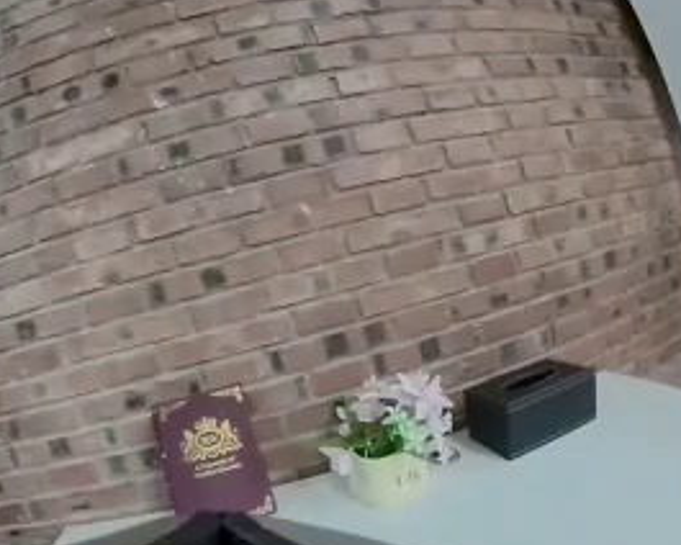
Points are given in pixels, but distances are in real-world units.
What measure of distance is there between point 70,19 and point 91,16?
4.4cm

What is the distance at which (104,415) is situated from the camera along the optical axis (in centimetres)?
57.3

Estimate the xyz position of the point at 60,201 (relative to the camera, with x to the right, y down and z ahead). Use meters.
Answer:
(-0.489, -0.143, 0.575)

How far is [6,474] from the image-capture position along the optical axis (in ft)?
1.639

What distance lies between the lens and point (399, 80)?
774 mm

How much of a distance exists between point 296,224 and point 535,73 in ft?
2.248

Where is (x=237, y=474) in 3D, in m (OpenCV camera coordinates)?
(-0.148, 0.316, 0.542)

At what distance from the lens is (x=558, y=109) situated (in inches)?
35.01

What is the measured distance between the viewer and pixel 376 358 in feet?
2.378

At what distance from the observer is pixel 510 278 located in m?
0.817

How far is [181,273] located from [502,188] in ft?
2.165

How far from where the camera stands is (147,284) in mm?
614

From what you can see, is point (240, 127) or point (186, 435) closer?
point (186, 435)

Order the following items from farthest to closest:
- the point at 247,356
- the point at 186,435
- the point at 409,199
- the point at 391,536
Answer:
1. the point at 409,199
2. the point at 247,356
3. the point at 186,435
4. the point at 391,536

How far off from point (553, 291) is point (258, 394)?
0.661 m

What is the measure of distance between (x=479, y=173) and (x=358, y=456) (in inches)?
23.28

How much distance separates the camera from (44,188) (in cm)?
56.7

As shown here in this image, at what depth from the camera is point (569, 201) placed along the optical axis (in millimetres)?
876

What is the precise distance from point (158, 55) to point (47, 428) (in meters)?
0.747

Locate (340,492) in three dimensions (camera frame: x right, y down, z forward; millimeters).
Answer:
(15, 361, 595)

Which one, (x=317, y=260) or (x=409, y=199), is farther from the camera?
(x=409, y=199)

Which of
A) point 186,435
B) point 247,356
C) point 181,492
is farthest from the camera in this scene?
point 247,356

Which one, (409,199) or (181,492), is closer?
(181,492)
